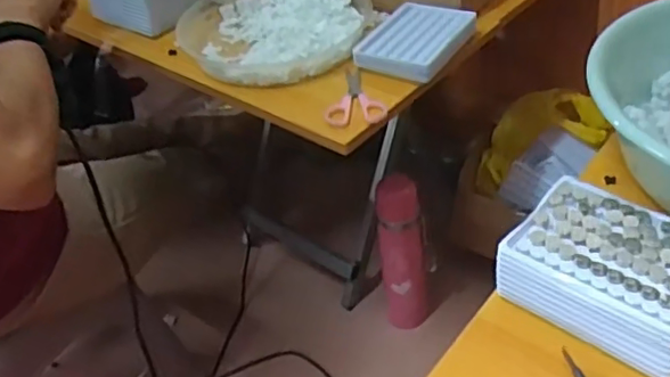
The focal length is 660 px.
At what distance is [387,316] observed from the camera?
3.430 feet

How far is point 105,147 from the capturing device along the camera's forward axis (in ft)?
3.204

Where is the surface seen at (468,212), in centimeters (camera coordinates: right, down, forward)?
(21.5, 3.8, 104.4)

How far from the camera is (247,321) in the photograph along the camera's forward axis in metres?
1.068

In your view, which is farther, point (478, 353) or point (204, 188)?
point (204, 188)

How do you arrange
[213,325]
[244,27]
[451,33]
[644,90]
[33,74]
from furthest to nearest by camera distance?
[213,325] > [244,27] > [451,33] > [644,90] > [33,74]

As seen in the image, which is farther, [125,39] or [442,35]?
[125,39]

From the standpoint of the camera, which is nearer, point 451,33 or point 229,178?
point 451,33

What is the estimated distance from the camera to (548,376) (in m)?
0.418

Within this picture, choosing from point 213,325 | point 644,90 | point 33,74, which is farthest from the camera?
point 213,325

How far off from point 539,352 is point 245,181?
2.573ft

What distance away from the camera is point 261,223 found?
45.33 inches

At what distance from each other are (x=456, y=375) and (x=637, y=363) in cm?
11.4

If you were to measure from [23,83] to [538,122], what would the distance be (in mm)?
766

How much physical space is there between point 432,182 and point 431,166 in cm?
2.8

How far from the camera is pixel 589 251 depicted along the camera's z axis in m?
0.429

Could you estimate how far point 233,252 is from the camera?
3.632 feet

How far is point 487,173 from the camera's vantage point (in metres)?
1.051

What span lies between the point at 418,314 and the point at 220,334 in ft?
1.026

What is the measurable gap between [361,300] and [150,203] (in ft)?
1.262

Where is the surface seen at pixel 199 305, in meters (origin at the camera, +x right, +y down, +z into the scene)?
(-0.207, 0.181, 1.028)

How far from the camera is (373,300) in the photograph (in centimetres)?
105.6

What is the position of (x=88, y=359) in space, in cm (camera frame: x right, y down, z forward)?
(-34.2, 23.8, 93.9)
